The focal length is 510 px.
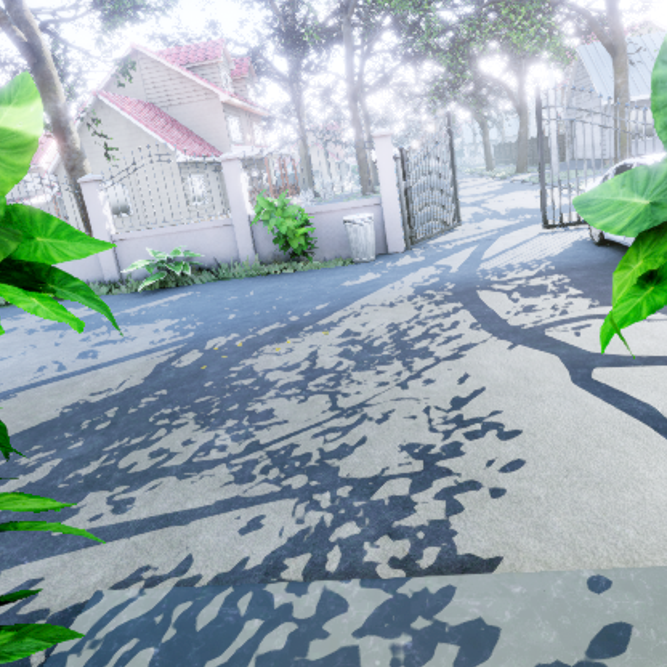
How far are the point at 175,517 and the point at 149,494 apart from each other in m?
0.38

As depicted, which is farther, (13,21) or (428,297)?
(13,21)

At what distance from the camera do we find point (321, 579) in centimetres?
258

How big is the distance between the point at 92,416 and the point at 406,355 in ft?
10.0

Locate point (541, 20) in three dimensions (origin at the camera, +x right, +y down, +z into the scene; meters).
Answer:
(5.87, -8.88, 13.65)

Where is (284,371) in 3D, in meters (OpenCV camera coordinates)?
(-0.49, 0.36, 5.29)

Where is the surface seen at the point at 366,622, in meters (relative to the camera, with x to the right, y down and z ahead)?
(0.13, 1.13, 2.12)

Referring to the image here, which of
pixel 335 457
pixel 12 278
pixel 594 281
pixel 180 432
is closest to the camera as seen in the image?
pixel 12 278

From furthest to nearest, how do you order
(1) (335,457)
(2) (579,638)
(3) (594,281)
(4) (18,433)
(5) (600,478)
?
(3) (594,281) → (4) (18,433) → (1) (335,457) → (5) (600,478) → (2) (579,638)

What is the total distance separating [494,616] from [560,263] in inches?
270

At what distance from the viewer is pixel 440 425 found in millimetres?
3771

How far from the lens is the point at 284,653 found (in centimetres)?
206

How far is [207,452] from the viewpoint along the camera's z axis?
393 cm

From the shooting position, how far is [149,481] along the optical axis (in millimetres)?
3676

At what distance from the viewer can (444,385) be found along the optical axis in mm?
4387

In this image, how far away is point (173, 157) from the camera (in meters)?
22.7

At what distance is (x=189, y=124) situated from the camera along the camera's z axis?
88.2ft

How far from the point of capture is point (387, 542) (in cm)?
274

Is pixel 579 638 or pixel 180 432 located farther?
pixel 180 432

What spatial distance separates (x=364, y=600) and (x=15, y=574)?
203 centimetres

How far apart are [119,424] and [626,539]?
395 cm

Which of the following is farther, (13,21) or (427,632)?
(13,21)

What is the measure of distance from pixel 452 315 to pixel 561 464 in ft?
10.7
